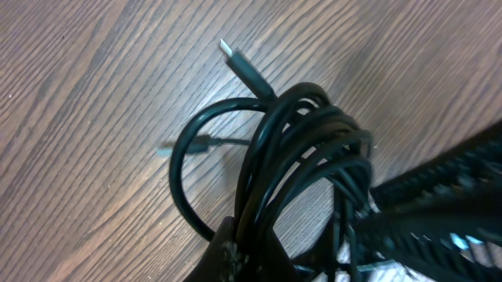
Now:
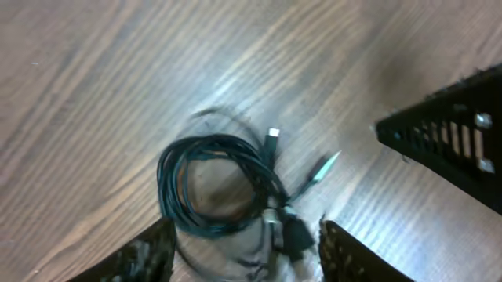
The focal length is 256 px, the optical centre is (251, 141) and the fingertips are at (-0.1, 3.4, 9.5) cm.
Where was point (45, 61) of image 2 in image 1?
[21, 93]
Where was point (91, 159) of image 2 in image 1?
[71, 194]
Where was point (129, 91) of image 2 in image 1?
[109, 119]
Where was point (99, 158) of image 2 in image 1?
[80, 193]
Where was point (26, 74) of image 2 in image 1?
[3, 108]
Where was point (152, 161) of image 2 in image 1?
[136, 194]
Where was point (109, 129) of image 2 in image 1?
[89, 161]
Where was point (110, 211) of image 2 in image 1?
[94, 248]
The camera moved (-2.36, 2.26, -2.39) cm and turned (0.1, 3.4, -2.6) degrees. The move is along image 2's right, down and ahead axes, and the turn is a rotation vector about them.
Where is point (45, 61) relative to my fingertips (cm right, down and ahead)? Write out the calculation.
Match in image 1: (21, 93)
Lens distortion: small
Corrected for the turn = (21, 93) rotated by (-0.1, -3.4, 2.6) degrees = (-5, 79)
Shift in x = -5 - 45 = -50 px
Pixels from centre = -5 - 251 = -256 px
Depth = (focal length × move right - pixels from centre × move ahead) / shift = (256 × (-2.36) - (-256) × (-2.39)) / (-50) = (-604.16 - 611.84) / (-50) = -1216 / (-50) = 24.3 cm
Right of the camera ≈ -19.8 cm
Down from the camera ≈ -7.8 cm
From the fingertips = (right, down, depth) - fingertips = (-19.8, -7.8, 24.3) - (-0.1, 3.4, 9.5) = (-19.7, -11.2, 14.8) cm
Between the fingers? no
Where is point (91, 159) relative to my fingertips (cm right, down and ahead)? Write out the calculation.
Match in image 1: (71, 194)
Lens distortion: small
Corrected for the turn = (71, 194) rotated by (-0.1, -3.4, 2.6) degrees = (45, 188)
Shift in x = 45 - 91 = -46 px
Pixels from centre = 45 - 251 = -206 px
Depth = (focal length × move right - pixels from centre × move ahead) / shift = (256 × (-2.36) - (-206) × (-2.39)) / (-46) = (-604.16 - 492.34) / (-46) = -1096.5 / (-46) = 23.8 cm
Right of the camera ≈ -15.0 cm
Down from the camera ≈ 1.7 cm
From the fingertips = (right, down, depth) - fingertips = (-15.0, 1.7, 23.8) - (-0.1, 3.4, 9.5) = (-14.9, -1.7, 14.3) cm
Between the fingers? no
